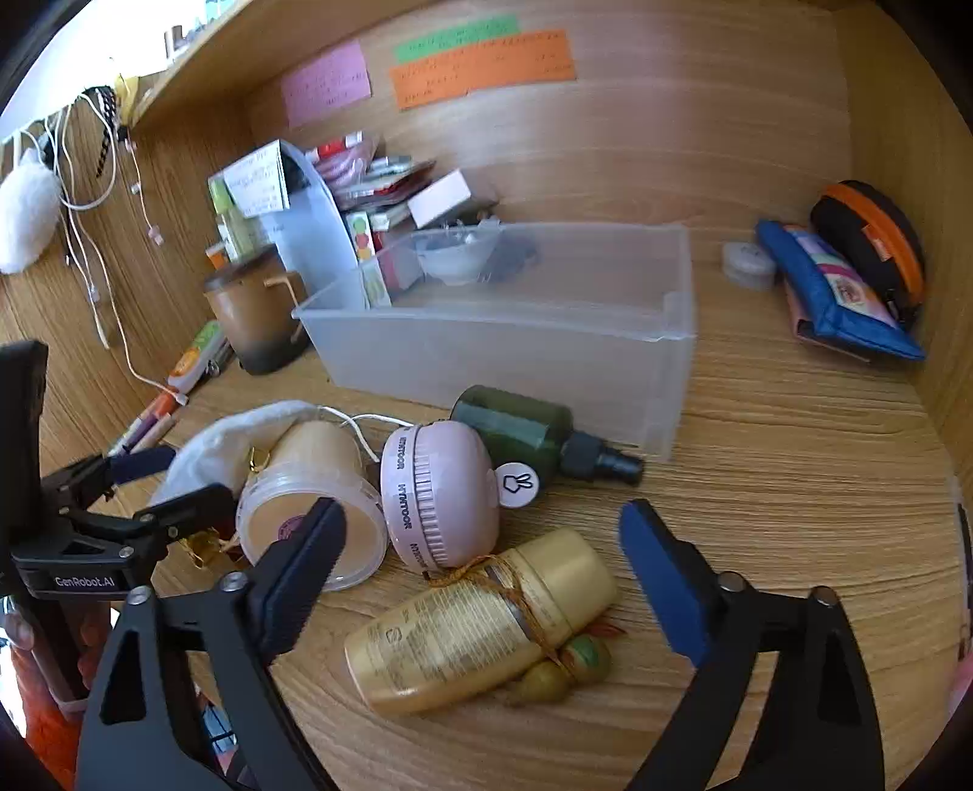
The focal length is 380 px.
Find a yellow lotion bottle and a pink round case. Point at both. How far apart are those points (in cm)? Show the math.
Yellow lotion bottle: pixel (480, 621), depth ≈ 11.6 cm
Pink round case: pixel (438, 493), depth ≈ 13.0 cm
Offset across the image ≈ 4.7 cm
Depth offset = 13.0 − 11.6 = 1.4 cm
Total distance = √(offset across the image² + depth offset²) = √(4.7² + 1.4²) = 4.9 cm
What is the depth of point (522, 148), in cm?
34.4
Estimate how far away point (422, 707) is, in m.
0.10
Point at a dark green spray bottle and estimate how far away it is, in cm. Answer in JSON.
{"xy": [529, 432], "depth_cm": 16.8}
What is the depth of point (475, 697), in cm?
11.4
